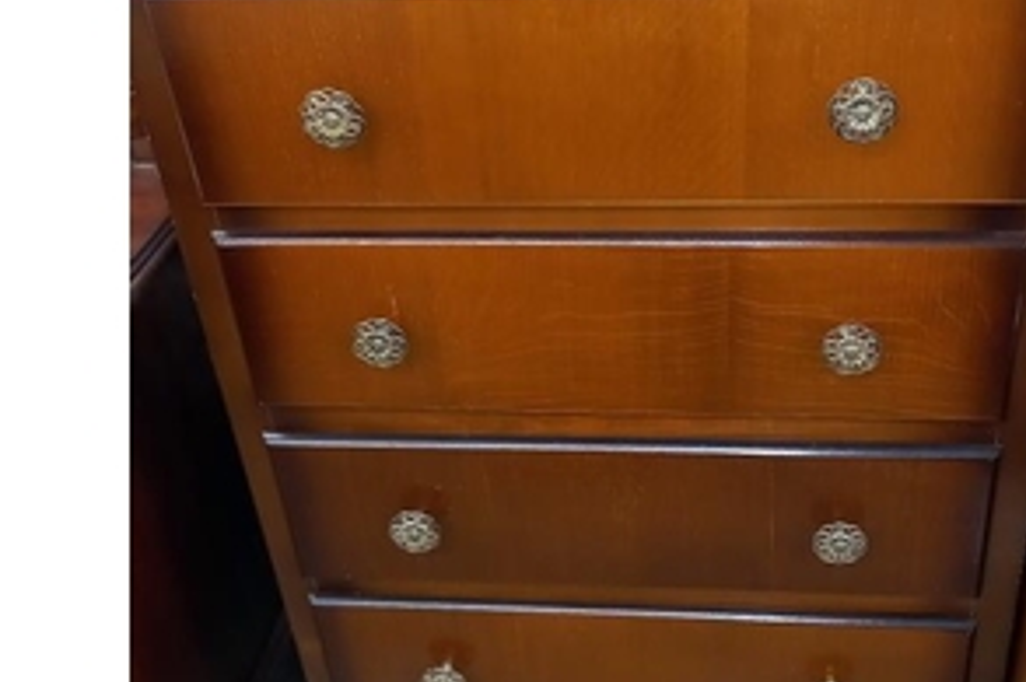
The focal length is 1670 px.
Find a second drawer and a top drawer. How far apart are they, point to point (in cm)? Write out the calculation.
Second drawer: pixel (632, 330), depth ≈ 130.2 cm
Top drawer: pixel (621, 96), depth ≈ 118.8 cm
Difference across the image ≈ 16.5 cm
Depth difference = 130.2 - 118.8 = 11.4 cm
Distance = √(difference across the image² + depth difference²) = √(16.5² + 11.4²) = 20.1 cm
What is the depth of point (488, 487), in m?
1.41
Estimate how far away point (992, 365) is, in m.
1.29
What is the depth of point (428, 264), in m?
1.29
